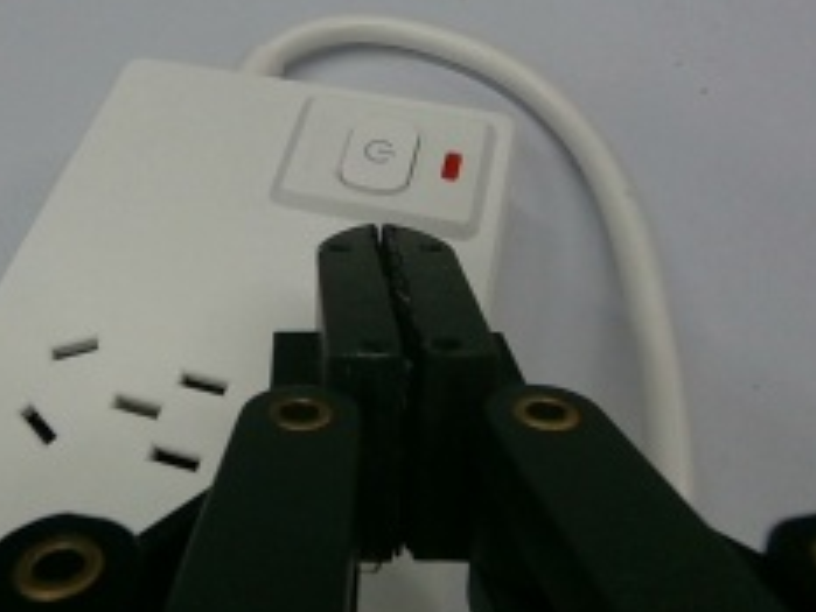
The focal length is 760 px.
Operator: To guard the power button located at 379,155 against a sideways collision with the power strip, on which side of the power button located at 379,155 should a bumper go, left or right?
Robot: left
Operator: Camera's view: is rightward or leftward the way to push the power button located at 379,155 so it ends up touching the power strip?
Robot: leftward
